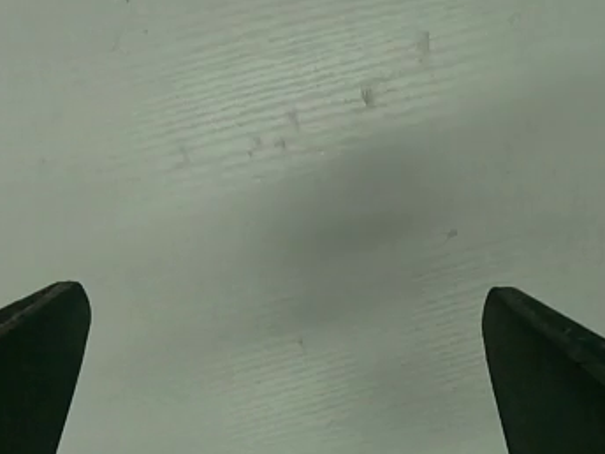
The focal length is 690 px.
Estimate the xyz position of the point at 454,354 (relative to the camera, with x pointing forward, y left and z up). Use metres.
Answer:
(0.276, -0.061, -0.051)

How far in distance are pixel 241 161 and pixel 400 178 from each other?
2.46 inches

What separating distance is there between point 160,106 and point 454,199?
0.397 feet

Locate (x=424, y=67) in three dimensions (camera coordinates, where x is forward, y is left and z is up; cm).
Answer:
(26.2, -4.7, 6.1)

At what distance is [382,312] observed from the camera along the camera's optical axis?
0.276 meters

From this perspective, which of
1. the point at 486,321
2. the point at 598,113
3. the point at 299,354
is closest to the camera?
the point at 486,321

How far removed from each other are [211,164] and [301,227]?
44 millimetres

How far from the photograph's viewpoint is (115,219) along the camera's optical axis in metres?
0.280

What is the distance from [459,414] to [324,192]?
10.6cm

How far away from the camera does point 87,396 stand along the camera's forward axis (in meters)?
0.291

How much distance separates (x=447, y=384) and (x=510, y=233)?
0.217ft

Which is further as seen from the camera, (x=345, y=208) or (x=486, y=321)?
(x=345, y=208)

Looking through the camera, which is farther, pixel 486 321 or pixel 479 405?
pixel 479 405

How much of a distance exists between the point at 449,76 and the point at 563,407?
0.178m

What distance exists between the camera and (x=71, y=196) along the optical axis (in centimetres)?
28.0

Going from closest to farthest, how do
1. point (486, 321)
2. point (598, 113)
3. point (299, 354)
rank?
point (486, 321) < point (598, 113) < point (299, 354)

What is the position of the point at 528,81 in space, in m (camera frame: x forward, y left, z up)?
(0.259, -0.086, 0.055)

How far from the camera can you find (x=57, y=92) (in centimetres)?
27.5

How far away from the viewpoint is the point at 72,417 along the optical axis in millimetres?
293

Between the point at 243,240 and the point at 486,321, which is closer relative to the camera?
the point at 486,321

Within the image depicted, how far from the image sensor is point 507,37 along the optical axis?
0.845 ft

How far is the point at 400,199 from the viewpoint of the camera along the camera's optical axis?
269 millimetres

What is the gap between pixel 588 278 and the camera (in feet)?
0.877
